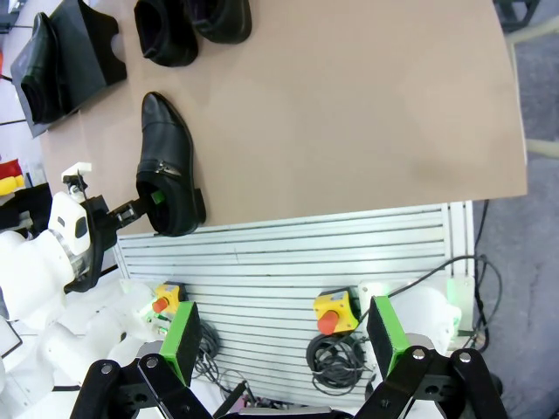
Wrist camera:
[request] From this vantage point, how far off is the spot at pixel [352, 327]? (Unit: meters)
[reply] 0.619 m
[request] The spot at pixel [352, 44] vs the spot at pixel [239, 220], which is nearer the lens?
[reply] the spot at pixel [352, 44]
[request] Between the spot at pixel [160, 16] and the spot at pixel [496, 245], what's the distance? (Unit: meters)
[reply] 1.414 m
[request] camera to the spot at pixel [273, 139] distance pls
(Unit: meters)
[reply] 0.484 m
[request] Could you estimate how far the spot at pixel [160, 16] is from the camera? (Unit: meters)
[reply] 0.423 m
